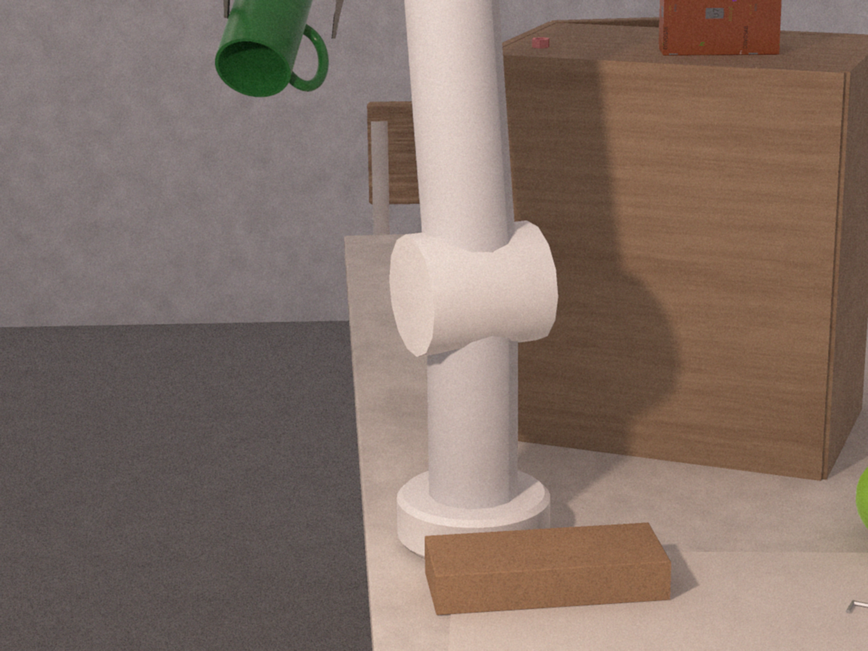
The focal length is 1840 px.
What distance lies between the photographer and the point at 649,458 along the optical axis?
4.836 ft

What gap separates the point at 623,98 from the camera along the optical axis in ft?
4.579

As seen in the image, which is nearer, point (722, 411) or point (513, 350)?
point (513, 350)

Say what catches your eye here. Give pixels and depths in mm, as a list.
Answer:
- nut (540, 43): 1447 mm

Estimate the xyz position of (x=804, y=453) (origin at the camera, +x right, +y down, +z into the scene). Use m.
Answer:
(0.287, 0.099, 1.424)

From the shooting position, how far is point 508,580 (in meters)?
1.212

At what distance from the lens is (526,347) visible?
1.486 metres

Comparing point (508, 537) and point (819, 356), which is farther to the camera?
point (819, 356)

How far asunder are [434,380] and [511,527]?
4.53 inches

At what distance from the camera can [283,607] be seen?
3.176 metres

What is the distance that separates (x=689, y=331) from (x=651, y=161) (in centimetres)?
13.7

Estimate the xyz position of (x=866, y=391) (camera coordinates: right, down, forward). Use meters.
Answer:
(0.380, 0.058, 1.618)

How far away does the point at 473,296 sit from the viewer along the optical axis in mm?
1232

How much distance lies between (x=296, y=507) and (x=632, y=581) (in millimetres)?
2406

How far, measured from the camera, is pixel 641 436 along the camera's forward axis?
147.1cm

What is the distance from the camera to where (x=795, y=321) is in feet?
4.581

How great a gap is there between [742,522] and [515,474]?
0.180m

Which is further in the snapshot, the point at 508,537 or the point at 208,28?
the point at 208,28
